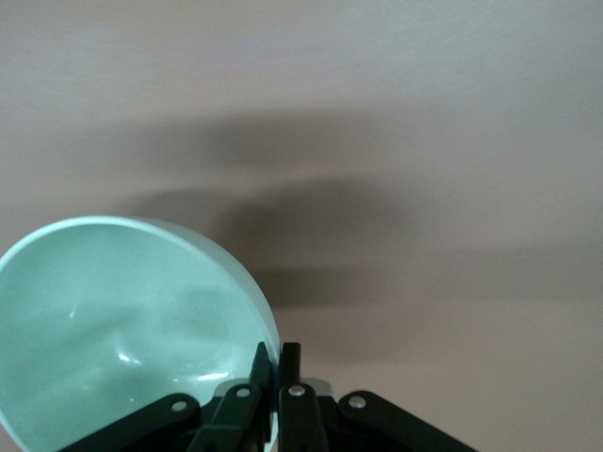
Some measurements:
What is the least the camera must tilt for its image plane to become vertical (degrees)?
68
